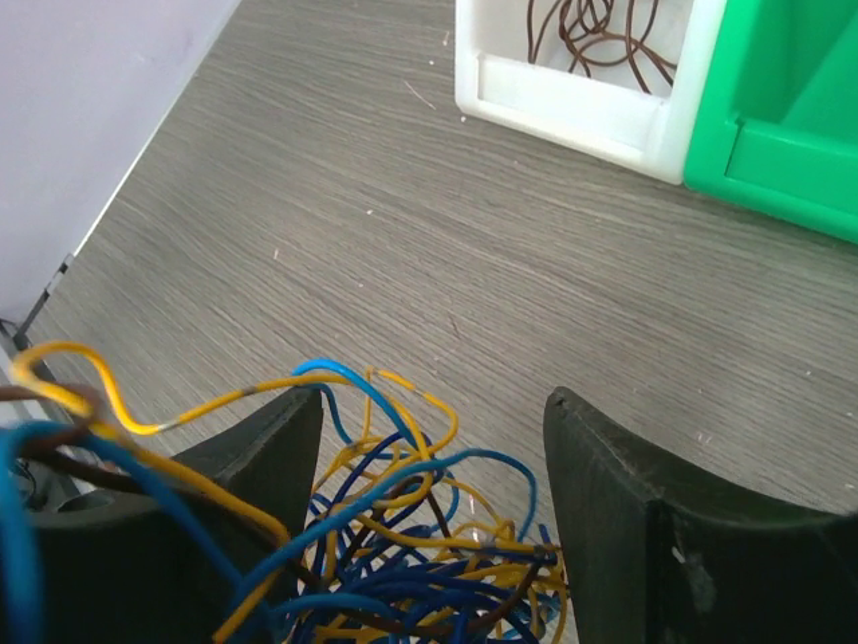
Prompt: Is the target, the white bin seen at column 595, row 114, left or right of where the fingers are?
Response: right

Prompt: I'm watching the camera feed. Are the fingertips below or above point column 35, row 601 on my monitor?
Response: above

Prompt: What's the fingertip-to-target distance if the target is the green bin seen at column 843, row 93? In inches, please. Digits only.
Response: 8.2

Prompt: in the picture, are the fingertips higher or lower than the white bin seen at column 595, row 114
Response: lower

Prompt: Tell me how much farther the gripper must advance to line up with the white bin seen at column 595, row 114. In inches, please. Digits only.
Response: 5.2

